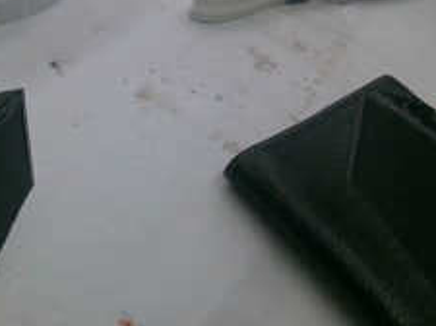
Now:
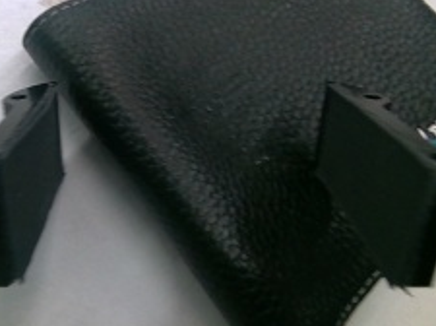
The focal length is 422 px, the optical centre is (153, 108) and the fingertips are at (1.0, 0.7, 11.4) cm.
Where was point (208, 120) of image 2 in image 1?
[351, 219]
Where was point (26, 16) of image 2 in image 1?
[215, 155]
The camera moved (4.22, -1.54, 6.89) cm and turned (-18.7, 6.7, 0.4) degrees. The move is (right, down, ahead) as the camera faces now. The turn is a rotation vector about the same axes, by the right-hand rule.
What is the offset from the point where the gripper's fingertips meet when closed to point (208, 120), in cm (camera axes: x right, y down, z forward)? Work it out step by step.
Same point in image 1: (351, 219)
Lens distortion: small
Corrected for the turn = (351, 219) rotated by (18.7, -6.7, -0.4) degrees = (289, 76)
Shift in x = 289 - 208 = 81 px
Pixels from centre = 289 - 153 = 136 px
Depth = (focal length * move right - pixels from centre * move ahead) / shift = (422 * 4.22 - 136 * 6.89) / 81 = (1780.84 - 937.04) / 81 = 843.8 / 81 = 10.4 cm
Right of the camera = (x - centre x) * depth / focal length = (208 - 153) * 10.4 / 422 = 1.4 cm
Down from the camera = (y - centre y) * depth / focal length = (120 - 108) * 10.4 / 422 = 0.3 cm
From the fingertips = (right, down, depth) - fingertips = (1.4, 0.3, 10.4) - (1.0, 0.7, 11.4) = (0.4, -0.4, -1.0) cm
Between the fingers? yes
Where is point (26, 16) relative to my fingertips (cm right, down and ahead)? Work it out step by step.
Same point in image 1: (215, 155)
Lens distortion: small
Corrected for the turn = (215, 155) rotated by (18.7, -6.7, -0.4) degrees = (165, 15)
Shift in x = 165 - 26 = 139 px
Pixels from centre = 165 - 153 = 12 px
Depth = (focal length * move right - pixels from centre * move ahead) / shift = (422 * 4.22 - 12 * 6.89) / 139 = (1780.84 - 82.68) / 139 = 1698.16 / 139 = 12.2 cm
Right of the camera = (x - centre x) * depth / focal length = (26 - 153) * 12.2 / 422 = -3.7 cm
Down from the camera = (y - centre y) * depth / focal length = (16 - 108) * 12.2 / 422 = -2.7 cm
From the fingertips = (right, down, depth) - fingertips = (-3.7, -2.7, 12.2) - (1.0, 0.7, 11.4) = (-4.7, -3.4, 0.8) cm
Between the fingers? no
